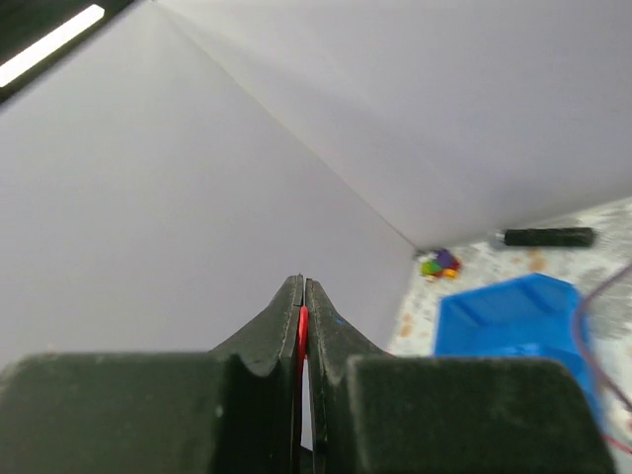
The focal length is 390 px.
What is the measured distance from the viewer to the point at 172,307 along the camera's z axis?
2.472 feet

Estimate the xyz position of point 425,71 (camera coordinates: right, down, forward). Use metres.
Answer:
(0.232, -0.336, 0.764)

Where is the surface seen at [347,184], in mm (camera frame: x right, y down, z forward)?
(111, -161, 1106)

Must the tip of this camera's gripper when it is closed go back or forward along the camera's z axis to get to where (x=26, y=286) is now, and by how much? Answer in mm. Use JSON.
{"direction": "forward", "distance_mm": 478}

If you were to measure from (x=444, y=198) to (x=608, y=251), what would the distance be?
37.4 centimetres

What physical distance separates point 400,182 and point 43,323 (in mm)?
835

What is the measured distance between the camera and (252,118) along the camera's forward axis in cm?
97.5

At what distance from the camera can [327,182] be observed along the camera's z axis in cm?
106.6

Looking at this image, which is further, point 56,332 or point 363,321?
point 363,321

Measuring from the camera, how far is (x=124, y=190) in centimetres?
75.7

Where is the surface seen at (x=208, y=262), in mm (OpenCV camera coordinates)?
(-210, 45, 819)

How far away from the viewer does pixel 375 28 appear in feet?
2.413

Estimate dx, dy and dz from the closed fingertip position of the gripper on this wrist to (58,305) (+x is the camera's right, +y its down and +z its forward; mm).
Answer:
(-420, 92, 498)

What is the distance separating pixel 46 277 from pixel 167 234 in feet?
0.723

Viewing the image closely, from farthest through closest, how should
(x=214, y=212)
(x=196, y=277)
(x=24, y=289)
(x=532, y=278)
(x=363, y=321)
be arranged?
(x=363, y=321)
(x=214, y=212)
(x=196, y=277)
(x=532, y=278)
(x=24, y=289)

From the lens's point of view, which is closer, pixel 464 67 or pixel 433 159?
pixel 464 67

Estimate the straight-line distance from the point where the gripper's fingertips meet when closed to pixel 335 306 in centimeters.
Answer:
84.6

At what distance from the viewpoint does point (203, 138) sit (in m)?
0.884

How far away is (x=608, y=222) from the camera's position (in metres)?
0.759

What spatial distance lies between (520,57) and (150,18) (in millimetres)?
791

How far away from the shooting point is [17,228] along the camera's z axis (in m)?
0.641

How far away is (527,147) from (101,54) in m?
0.909

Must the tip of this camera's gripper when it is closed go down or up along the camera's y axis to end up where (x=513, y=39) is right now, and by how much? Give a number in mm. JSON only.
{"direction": "up", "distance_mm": 363}

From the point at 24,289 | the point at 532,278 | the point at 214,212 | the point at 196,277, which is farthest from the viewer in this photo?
the point at 214,212

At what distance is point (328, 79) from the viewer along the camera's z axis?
86.6cm

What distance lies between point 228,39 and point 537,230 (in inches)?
32.18

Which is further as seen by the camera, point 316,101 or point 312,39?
point 316,101
